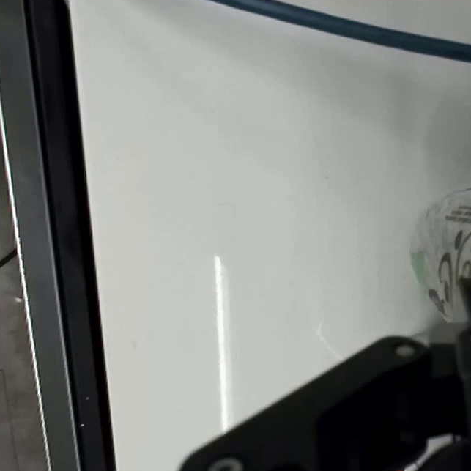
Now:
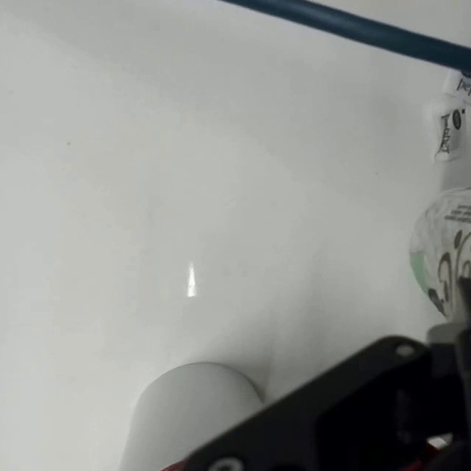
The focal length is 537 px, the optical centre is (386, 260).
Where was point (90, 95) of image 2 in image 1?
[340, 136]
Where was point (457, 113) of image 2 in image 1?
out of view
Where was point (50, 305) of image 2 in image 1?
[317, 302]
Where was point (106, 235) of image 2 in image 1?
[352, 243]
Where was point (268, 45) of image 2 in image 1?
[455, 77]
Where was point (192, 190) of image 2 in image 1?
[407, 200]
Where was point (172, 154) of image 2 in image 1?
[394, 173]
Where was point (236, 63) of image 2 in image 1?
[435, 95]
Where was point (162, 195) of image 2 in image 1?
[388, 206]
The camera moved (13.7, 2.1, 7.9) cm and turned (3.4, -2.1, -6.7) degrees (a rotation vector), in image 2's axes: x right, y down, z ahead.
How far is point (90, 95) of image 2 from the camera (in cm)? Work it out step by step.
Match in image 1: (340, 136)
Lens distortion: small
Without the rotation = (340, 136) rotated by (-3.4, 2.1, 6.7) degrees = (373, 166)
Parallax in x = 373 − 90 = 283 px
Pixels from centre = 373 − 386 = -13 px
Depth = (focal length × move right − pixels from centre × move ahead) ÷ parallax = (537 × 13.7 − (-13) × 7.9) ÷ 283 = (7356.9 − (-102.7)) ÷ 283 = 7459.6 ÷ 283 = 26.4 cm
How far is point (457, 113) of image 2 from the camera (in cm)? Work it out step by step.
Match in image 1: out of view, so can't triangulate
Estimated depth ≈ 34.1 cm
